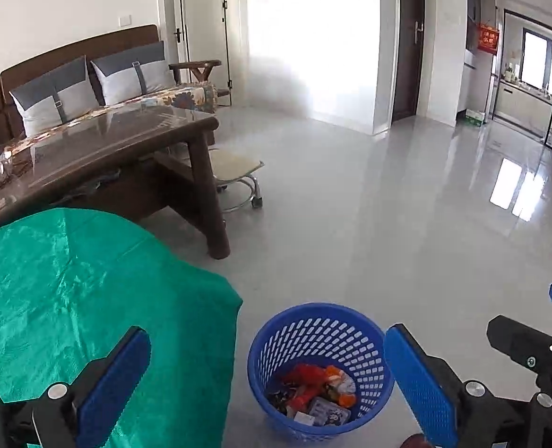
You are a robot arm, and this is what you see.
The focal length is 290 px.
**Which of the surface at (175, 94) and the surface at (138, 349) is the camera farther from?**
The surface at (175, 94).

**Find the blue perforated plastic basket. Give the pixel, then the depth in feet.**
(318, 367), 2 ft

